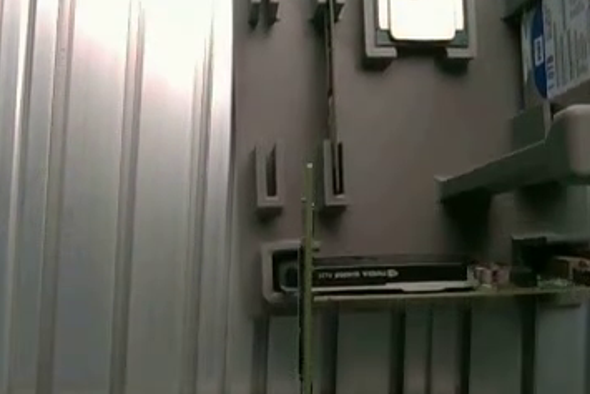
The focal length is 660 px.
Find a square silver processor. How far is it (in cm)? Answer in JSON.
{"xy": [424, 2], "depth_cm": 36.7}
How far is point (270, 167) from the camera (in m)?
0.36
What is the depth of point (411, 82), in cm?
37.7
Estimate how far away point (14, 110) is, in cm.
36.6
